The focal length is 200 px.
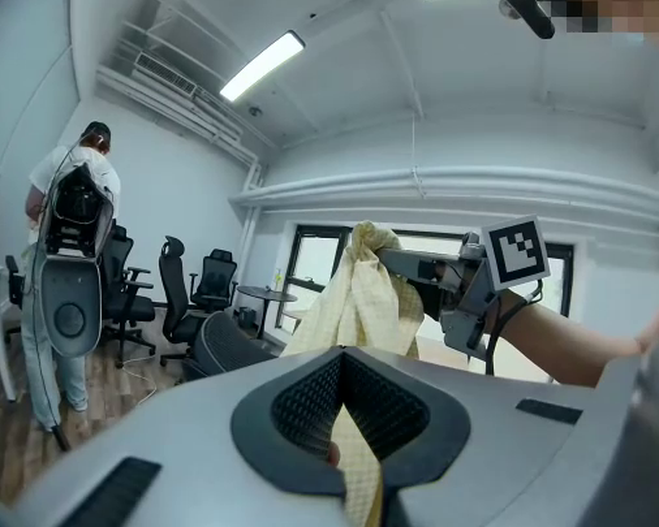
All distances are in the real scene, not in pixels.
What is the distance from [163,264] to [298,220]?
2101 mm

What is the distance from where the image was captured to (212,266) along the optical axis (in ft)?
9.719

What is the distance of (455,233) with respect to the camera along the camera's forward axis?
2.011 meters

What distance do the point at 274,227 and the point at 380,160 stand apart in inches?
82.31

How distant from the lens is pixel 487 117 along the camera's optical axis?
1.563 metres

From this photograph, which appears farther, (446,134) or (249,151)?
(249,151)

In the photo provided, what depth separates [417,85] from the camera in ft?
5.589

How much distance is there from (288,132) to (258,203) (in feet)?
4.837

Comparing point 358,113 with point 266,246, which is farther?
point 266,246

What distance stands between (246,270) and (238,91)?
2.846 m

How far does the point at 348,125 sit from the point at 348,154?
1.795 feet

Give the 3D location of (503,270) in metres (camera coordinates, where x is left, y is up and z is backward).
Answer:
(-0.166, -0.008, -0.150)

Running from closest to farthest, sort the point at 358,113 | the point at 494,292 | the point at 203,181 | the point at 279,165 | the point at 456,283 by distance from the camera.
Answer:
the point at 494,292, the point at 456,283, the point at 358,113, the point at 203,181, the point at 279,165

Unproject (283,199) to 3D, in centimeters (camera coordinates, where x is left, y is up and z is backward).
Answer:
(69.2, 94.3, -280.2)

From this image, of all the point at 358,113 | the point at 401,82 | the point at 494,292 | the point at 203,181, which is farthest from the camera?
the point at 203,181

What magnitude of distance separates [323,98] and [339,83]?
0.364 meters

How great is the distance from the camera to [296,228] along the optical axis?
132.79 inches

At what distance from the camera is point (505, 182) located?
3.717 ft

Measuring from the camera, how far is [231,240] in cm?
352.8

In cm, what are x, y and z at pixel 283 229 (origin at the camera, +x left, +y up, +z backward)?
(78.0, 56.6, -324.2)

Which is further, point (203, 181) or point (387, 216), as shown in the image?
point (203, 181)

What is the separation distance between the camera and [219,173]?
10.236 ft

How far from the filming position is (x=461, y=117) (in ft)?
5.728
